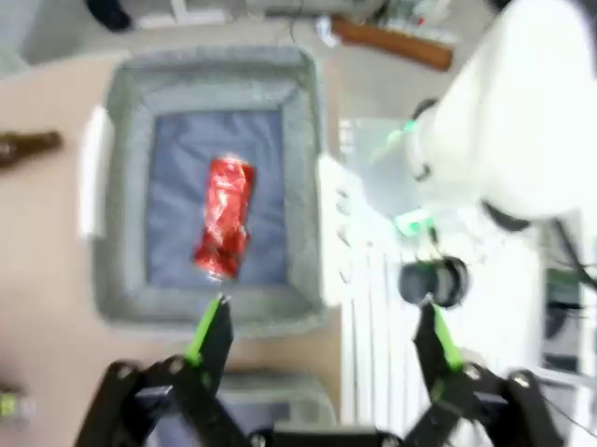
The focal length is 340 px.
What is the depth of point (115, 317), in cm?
27.6
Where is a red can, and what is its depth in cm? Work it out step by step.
Position in the image: (225, 217)
Endpoints: (216, 277), (236, 158)
Apparent size = √((236 − 216)² + (277 − 158)²) = 121 px
Actual size ≈ 12.5 cm
Depth = focal length × actual size ÷ apparent size = 340 × 12.5 ÷ 121 = 35.1 cm
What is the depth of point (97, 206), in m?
0.284
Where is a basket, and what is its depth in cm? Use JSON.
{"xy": [210, 65], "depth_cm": 33.0}
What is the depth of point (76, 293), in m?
0.345
